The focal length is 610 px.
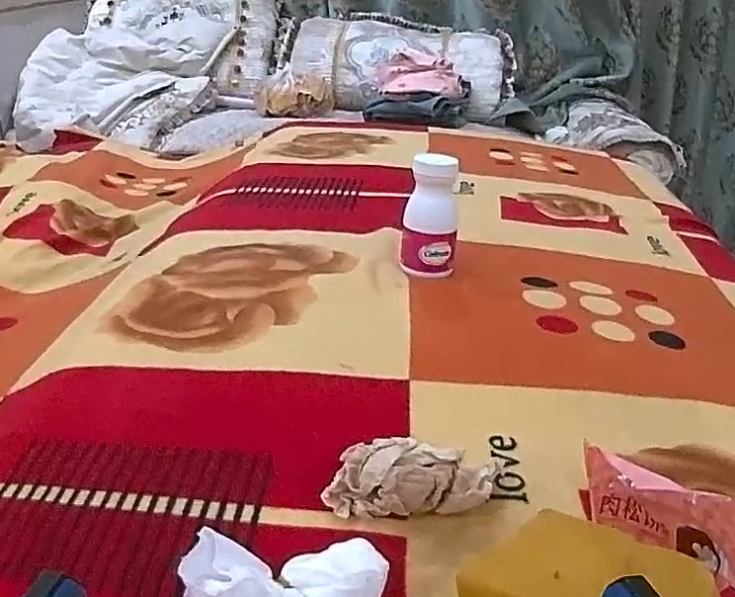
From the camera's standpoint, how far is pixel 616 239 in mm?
673

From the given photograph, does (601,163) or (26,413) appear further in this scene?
(601,163)

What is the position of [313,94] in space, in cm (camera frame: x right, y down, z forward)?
(-13.0, -52.3, 148.9)

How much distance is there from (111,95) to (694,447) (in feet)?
5.088

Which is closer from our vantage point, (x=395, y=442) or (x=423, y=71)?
(x=395, y=442)

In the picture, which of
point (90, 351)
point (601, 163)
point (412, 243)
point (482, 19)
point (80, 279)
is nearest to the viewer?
point (90, 351)

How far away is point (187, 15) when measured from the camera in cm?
172.7

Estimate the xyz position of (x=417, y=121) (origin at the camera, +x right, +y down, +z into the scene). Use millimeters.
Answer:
(116, -415, 1375)

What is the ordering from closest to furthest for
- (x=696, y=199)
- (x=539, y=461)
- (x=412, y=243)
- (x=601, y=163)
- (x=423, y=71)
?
(x=539, y=461), (x=412, y=243), (x=601, y=163), (x=423, y=71), (x=696, y=199)

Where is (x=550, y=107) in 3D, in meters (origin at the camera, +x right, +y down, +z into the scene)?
(0.529, -0.575, 1.676)

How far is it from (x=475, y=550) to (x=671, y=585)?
0.113m

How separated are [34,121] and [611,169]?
124.6 cm

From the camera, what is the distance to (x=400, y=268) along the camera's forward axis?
0.548m

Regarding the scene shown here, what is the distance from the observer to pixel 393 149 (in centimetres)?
93.5

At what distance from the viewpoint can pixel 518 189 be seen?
80.2 cm

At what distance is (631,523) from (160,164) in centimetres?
105.2

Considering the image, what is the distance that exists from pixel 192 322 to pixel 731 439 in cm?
40.4

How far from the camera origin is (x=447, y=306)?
1.600 feet

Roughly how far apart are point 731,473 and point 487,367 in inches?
7.27

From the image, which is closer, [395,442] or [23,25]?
[395,442]

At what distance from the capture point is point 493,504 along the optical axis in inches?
12.07

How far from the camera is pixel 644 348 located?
0.455 meters

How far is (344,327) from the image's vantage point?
0.454 metres
